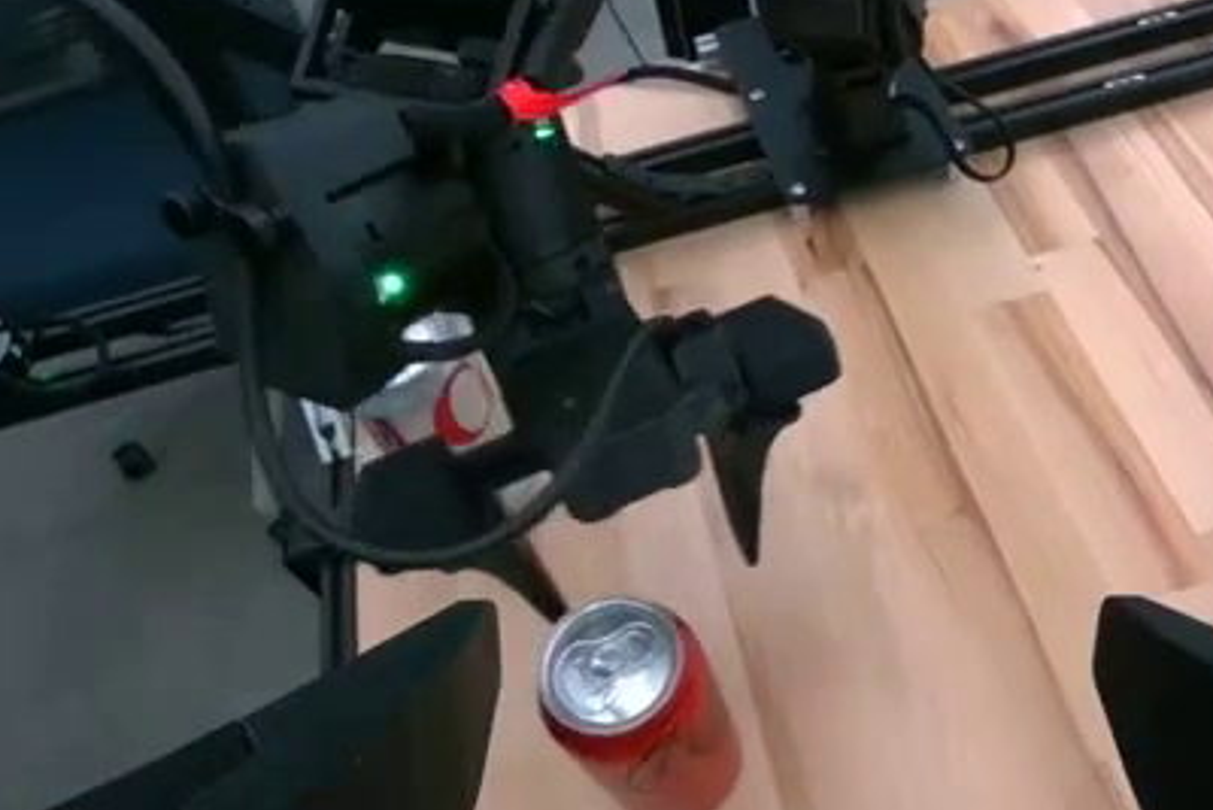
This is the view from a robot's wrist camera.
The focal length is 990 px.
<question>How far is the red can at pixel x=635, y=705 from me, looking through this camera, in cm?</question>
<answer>I'd estimate 34.6 centimetres.</answer>
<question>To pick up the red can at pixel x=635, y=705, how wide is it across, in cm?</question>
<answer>Probably around 6.0 centimetres.</answer>
